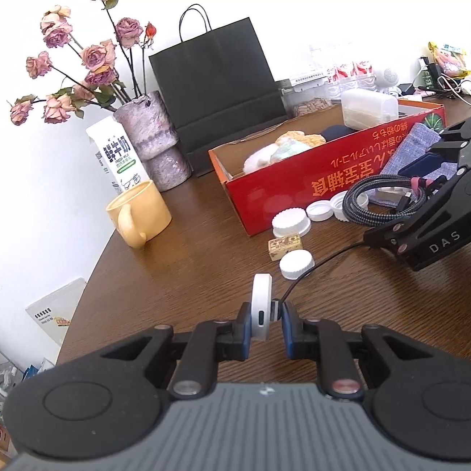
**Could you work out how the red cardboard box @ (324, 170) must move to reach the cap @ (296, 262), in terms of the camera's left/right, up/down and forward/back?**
39 mm left / 97 mm down / 59 mm back

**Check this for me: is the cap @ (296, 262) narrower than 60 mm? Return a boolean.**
true

